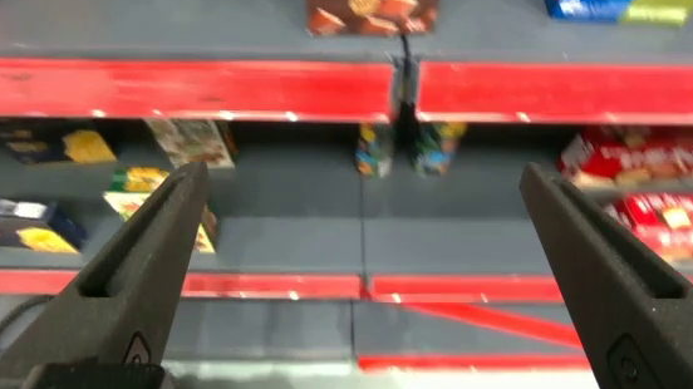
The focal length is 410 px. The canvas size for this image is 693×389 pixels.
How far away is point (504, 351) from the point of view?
893 mm

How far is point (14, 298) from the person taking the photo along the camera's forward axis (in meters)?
1.020

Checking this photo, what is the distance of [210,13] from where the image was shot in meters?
0.302

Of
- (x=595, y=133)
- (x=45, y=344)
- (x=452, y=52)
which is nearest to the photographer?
(x=45, y=344)

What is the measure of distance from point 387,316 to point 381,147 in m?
0.465

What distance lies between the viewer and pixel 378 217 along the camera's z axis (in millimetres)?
642

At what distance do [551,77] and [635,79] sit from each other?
0.059 meters

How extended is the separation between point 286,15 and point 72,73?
0.528ft

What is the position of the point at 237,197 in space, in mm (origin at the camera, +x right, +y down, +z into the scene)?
(-175, 4, 660)

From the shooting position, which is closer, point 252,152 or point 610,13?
point 610,13

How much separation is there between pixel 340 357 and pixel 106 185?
0.581m

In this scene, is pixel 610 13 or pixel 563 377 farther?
pixel 563 377

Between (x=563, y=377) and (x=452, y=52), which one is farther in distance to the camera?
(x=563, y=377)

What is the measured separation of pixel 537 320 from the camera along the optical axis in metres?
0.920

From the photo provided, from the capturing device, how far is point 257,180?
67.6 cm

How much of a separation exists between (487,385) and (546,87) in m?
0.810

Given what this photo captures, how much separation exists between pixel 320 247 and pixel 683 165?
57.3cm

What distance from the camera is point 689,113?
0.302 metres

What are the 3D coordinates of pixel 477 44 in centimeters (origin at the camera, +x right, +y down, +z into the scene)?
(9.2, -10.6, 28.8)

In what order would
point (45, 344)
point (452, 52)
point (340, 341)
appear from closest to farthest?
point (45, 344) → point (452, 52) → point (340, 341)

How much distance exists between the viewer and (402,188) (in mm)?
670

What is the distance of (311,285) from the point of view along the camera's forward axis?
609 millimetres

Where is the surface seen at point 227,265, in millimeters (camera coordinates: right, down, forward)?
(-173, 103, 600)
